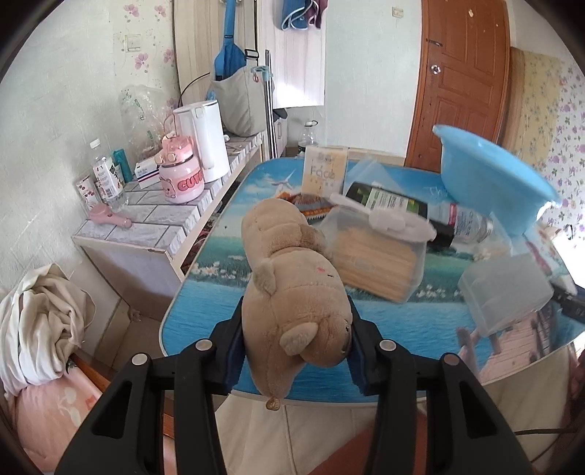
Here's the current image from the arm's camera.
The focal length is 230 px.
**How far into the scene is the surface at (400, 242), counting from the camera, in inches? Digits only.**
7.0

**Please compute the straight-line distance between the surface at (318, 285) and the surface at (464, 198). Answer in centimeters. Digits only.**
28.9

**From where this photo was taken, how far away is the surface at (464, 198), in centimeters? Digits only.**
24.7

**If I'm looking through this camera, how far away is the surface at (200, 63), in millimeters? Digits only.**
717

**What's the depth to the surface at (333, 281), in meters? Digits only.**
0.099

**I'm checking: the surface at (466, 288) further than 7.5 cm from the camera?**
yes

